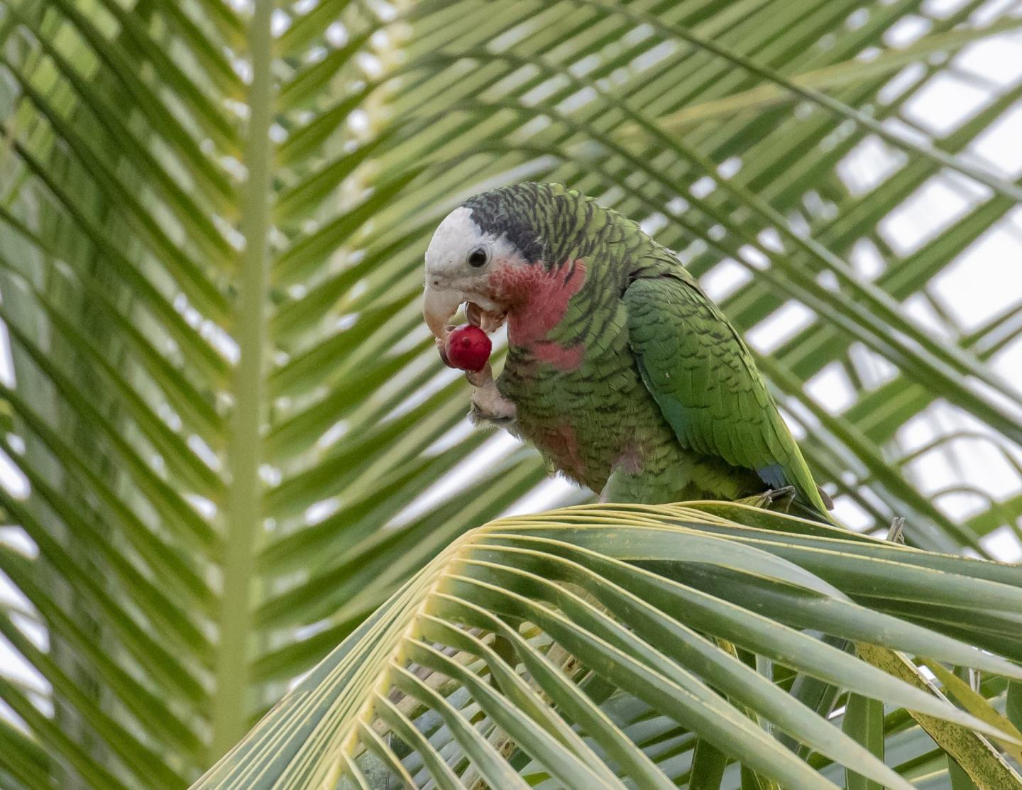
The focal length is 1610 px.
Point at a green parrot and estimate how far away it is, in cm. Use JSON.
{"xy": [610, 355], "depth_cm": 77.7}
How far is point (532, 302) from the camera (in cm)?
77.6
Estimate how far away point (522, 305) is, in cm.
77.7
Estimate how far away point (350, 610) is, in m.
0.746
